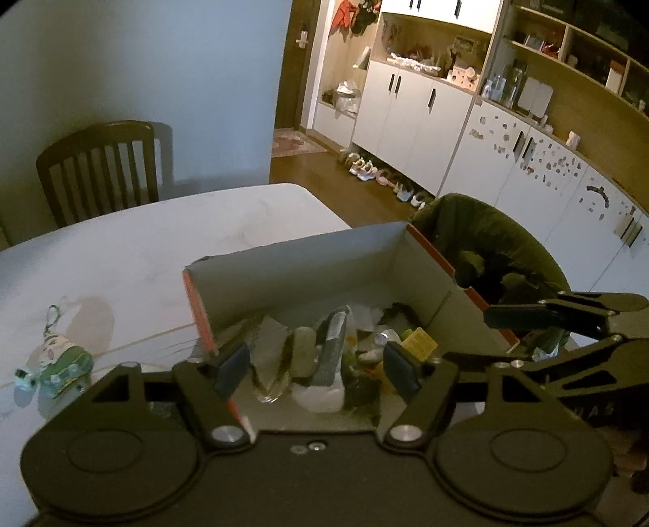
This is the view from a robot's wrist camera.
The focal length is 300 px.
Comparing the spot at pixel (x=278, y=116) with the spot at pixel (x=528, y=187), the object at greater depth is the spot at pixel (x=278, y=116).
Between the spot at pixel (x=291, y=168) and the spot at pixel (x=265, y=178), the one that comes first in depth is the spot at pixel (x=265, y=178).
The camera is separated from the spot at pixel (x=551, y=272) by 0.5 m.
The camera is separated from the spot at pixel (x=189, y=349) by 0.3 m.
